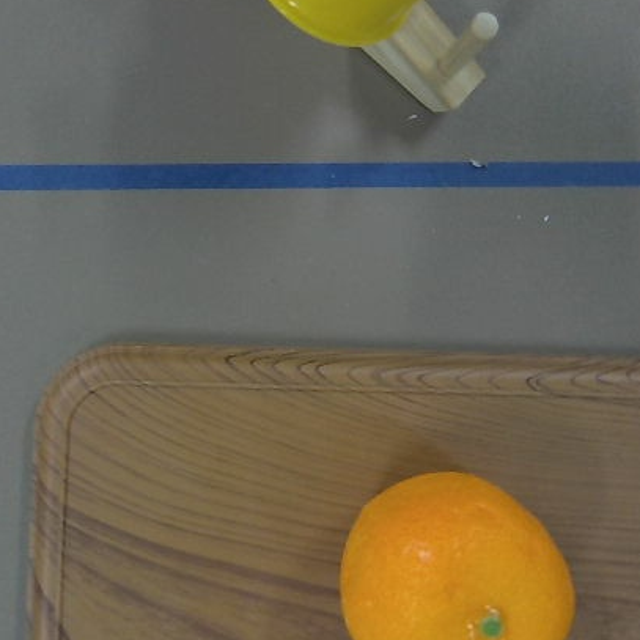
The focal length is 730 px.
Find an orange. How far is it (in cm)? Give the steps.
Location: (453, 577)
Edge pixels: (342, 570), (568, 570)
Apparent size = 568 - 342 = 226 px
Actual size ≈ 7.3 cm
Depth = focal length * actual size / apparent size = 730 * 7.3 / 226 = 23.6 cm
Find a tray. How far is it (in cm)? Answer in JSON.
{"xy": [206, 475], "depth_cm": 27.6}
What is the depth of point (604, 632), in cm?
28.0
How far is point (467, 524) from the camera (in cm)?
23.3
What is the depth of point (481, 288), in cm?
29.5
